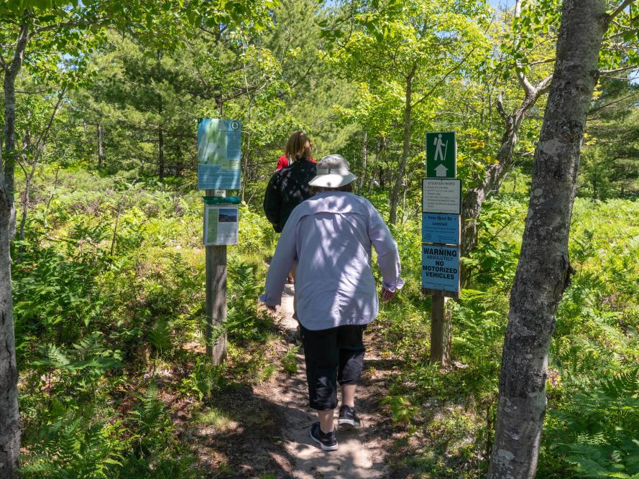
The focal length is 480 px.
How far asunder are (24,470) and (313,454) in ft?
6.79

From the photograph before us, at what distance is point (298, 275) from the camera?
12.1ft

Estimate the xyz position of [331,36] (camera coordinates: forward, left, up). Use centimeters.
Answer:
(467, -12, 195)

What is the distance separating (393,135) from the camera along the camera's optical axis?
15985mm

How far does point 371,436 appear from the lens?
410cm

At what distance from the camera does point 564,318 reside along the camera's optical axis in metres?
5.59

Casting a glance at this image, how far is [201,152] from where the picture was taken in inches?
177

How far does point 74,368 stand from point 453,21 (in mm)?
9384

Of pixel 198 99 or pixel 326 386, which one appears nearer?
pixel 326 386

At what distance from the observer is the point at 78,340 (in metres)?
4.60

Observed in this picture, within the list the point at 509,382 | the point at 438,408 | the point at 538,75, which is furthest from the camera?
the point at 538,75

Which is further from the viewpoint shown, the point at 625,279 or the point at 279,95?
the point at 279,95

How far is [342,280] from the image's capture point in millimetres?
3602

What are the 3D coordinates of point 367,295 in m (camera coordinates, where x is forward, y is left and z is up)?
(3.68, -0.37, -0.43)

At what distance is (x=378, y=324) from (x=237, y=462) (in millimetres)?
3405

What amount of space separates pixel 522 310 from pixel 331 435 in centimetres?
210

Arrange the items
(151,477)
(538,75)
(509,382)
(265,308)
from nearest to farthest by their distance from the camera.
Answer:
(509,382) < (151,477) < (265,308) < (538,75)

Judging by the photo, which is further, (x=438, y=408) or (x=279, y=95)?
(x=279, y=95)

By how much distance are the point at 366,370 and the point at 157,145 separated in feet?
54.7

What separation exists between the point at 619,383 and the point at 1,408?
3.72 metres

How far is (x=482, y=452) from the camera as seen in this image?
139 inches

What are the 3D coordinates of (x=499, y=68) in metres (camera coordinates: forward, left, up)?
(6.66, -2.48, 2.35)

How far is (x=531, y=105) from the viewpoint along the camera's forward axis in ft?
22.1
